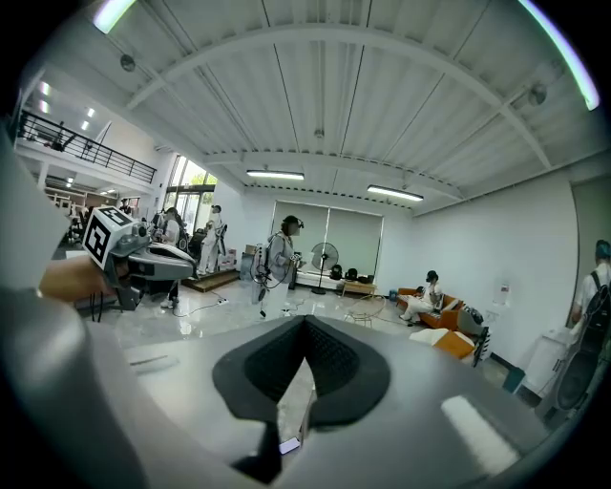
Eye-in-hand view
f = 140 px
<question>How much farther from the viewer is the surface at (193, 224) than the surface at (326, 148)?
[1] 1.92 metres
[2] 3.07 metres</question>
<answer>2</answer>
<question>Estimate depth: the surface at (195, 142).
[1] 0.57 metres
[2] 0.30 metres
[3] 1.10 metres
[4] 2.10 metres</question>
<answer>4</answer>
<question>Does the gap between the lens and the surface at (316, 194) exceed 6 metres?
[1] No
[2] Yes</question>
<answer>1</answer>
